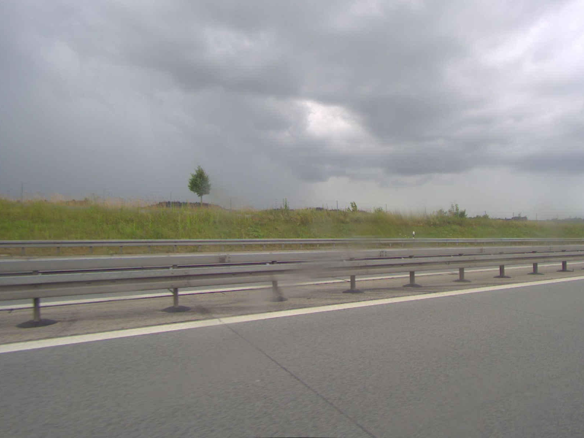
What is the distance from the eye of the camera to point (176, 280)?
6038 mm

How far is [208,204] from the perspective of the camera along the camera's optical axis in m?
25.2

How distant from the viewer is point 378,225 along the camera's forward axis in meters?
30.6

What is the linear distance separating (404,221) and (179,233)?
68.0ft

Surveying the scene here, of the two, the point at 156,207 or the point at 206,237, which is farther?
the point at 156,207

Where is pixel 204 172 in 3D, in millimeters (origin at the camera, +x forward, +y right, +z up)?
(30842, -7421, 3788)

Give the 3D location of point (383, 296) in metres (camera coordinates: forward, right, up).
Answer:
(7.16, 1.83, -1.49)

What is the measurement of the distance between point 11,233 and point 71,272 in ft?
18.8

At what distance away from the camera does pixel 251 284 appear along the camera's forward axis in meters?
9.29

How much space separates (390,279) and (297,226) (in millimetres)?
16514

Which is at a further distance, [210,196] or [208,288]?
[210,196]

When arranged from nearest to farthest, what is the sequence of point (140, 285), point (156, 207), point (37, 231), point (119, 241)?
point (140, 285) → point (37, 231) → point (119, 241) → point (156, 207)

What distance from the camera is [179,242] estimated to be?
20.8 m

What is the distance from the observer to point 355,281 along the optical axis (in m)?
9.95

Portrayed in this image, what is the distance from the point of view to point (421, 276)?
432 inches

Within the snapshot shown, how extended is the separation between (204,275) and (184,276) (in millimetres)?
332

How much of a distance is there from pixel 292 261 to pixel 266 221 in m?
18.8

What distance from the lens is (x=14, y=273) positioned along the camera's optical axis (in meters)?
5.55

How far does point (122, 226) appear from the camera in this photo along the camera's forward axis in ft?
68.5

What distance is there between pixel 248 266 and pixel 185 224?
56.0 feet

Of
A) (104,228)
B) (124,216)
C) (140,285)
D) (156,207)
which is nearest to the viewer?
(140,285)

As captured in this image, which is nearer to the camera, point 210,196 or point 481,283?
point 481,283

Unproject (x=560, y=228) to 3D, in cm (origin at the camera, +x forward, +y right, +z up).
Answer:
(4542, 3441, -117)
